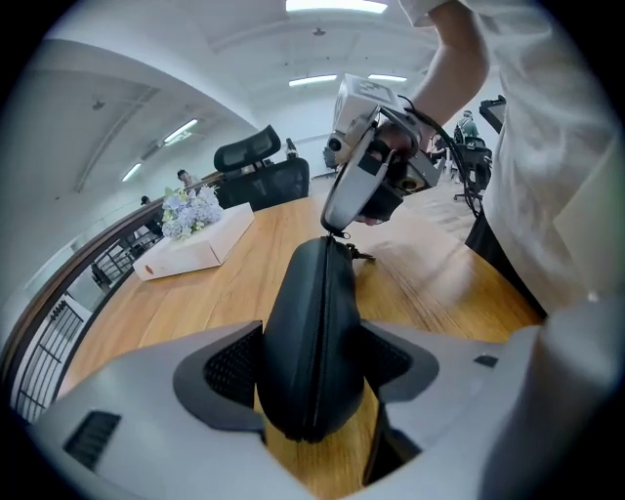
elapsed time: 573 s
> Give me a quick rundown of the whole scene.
A gripper holds a dark zippered case over a wooden table, while someone in a light top works a second handheld gripper at the far end of the case. A pale box with blue flowers sits on the left, with a dark office chair behind the table. The background is a bright indoor space with ceiling lights, a railing and a few other people.
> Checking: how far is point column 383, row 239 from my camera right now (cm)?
22.4
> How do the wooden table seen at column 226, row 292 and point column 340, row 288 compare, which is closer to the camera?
point column 340, row 288
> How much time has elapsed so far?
573 s
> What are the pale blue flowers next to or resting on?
They're on or right up against a pale box on the table.
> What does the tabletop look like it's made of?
It looks like wood or a wood-grain laminate.
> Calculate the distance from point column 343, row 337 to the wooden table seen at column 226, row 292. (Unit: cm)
18.3
